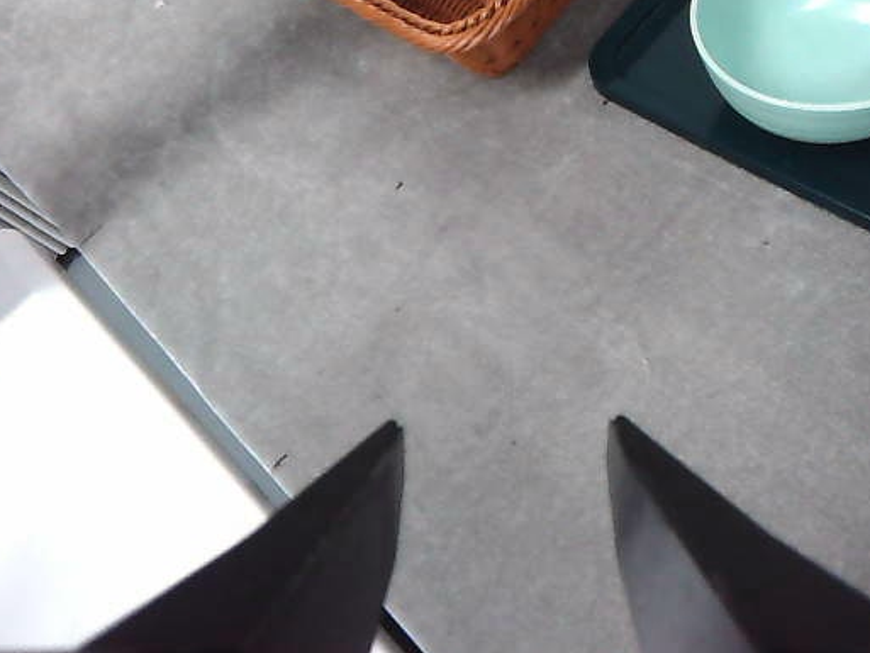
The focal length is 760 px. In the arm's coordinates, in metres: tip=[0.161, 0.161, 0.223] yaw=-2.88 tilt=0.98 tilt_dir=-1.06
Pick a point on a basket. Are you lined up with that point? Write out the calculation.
Basket: at (482, 17)
Going straight down, the gripper lands at: (687, 619)
Offset right in the image: about -0.057 m
Offset up in the image: about 0.263 m
Image right, in the arm's axes = (cos(yaw), sin(yaw)) = (cos(-2.88), sin(-2.88)) = (-0.966, -0.259)
Image up, in the arm's axes = (-sin(yaw), cos(yaw)) = (0.259, -0.966)
Move = offset right * image right + offset up * image up = -0.057 * (-0.966, -0.259) + 0.263 * (0.259, -0.966) = (0.123, -0.239) m
Target = tip + move = (0.161, 0.161) + (0.123, -0.239) = (0.284, -0.078) m
Distance to move = sqrt(0.123^2 + (-0.239)^2) = 0.269 m
Lined up (within 0.02 m)? 0.269 >= 0.02, so no
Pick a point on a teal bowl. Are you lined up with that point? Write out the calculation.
Teal bowl: at (845, 9)
Going straight down, the gripper lands at: (687, 619)
Offset right in the image: about 0.112 m
Offset up in the image: about 0.266 m
Image right, in the arm's axes = (cos(yaw), sin(yaw)) = (cos(-2.88), sin(-2.88)) = (-0.966, -0.259)
Image up, in the arm's axes = (-sin(yaw), cos(yaw)) = (0.259, -0.966)
Move = offset right * image right + offset up * image up = 0.112 * (-0.966, -0.259) + 0.266 * (0.259, -0.966) = (-0.039, -0.286) m
Target = tip + move = (0.161, 0.161) + (-0.039, -0.286) = (0.122, -0.125) m
Distance to move = sqrt((-0.039)^2 + (-0.286)^2) = 0.289 m
Lined up (within 0.02 m)? 0.289 >= 0.02, so no
